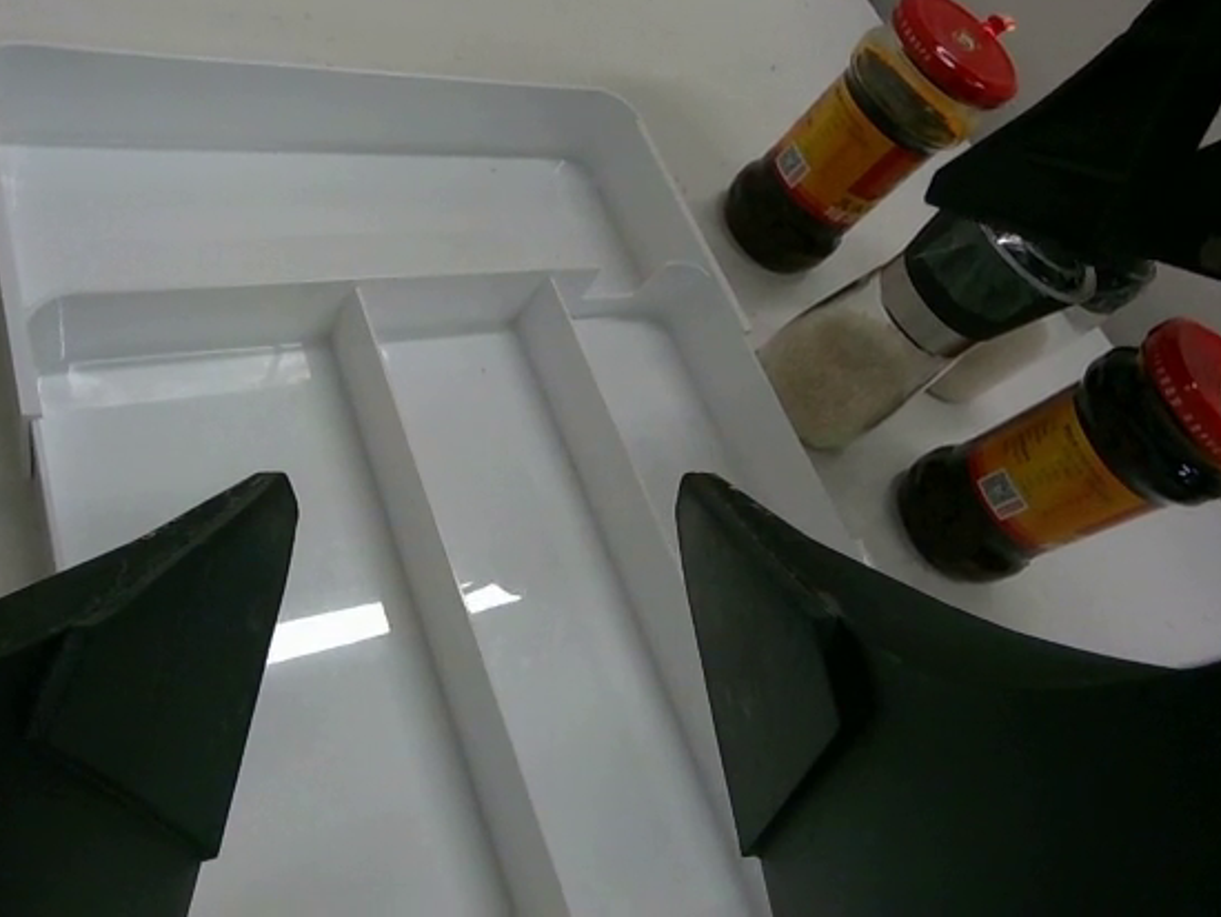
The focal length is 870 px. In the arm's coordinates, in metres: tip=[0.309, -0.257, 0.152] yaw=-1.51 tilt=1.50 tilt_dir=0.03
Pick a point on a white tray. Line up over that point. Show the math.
White tray: at (434, 300)
Where the gripper would land: (291, 698)
Error right in the picture: about 0.026 m
Error up in the picture: about 0.140 m
Picture right, in the arm's axes = (cos(yaw), sin(yaw)) = (cos(-1.51), sin(-1.51)) = (0.061, -0.998)
Picture up, in the arm's axes = (-sin(yaw), cos(yaw)) = (0.998, 0.061)
Move = error right * picture right + error up * picture up = 0.026 * (0.061, -0.998) + 0.140 * (0.998, 0.061) = (0.141, -0.017) m
Target = tip + move = (0.309, -0.257) + (0.141, -0.017) = (0.450, -0.274) m
Distance to move = sqrt(0.141^2 + (-0.017)^2) = 0.142 m
Already lined up (within 0.02 m)? 0.142 >= 0.02, so no
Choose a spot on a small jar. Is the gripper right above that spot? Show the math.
Small jar: at (922, 74)
Where the gripper would land: (291, 698)
Error right in the picture: about 0.199 m
Error up in the picture: about 0.249 m
Picture right, in the arm's axes = (cos(yaw), sin(yaw)) = (cos(-1.51), sin(-1.51)) = (0.061, -0.998)
Picture up, in the arm's axes = (-sin(yaw), cos(yaw)) = (0.998, 0.061)
Move = error right * picture right + error up * picture up = 0.199 * (0.061, -0.998) + 0.249 * (0.998, 0.061) = (0.261, -0.183) m
Target = tip + move = (0.309, -0.257) + (0.261, -0.183) = (0.570, -0.440) m
Distance to move = sqrt(0.261^2 + (-0.183)^2) = 0.319 m
Lined up (within 0.02 m)? 0.319 >= 0.02, so no
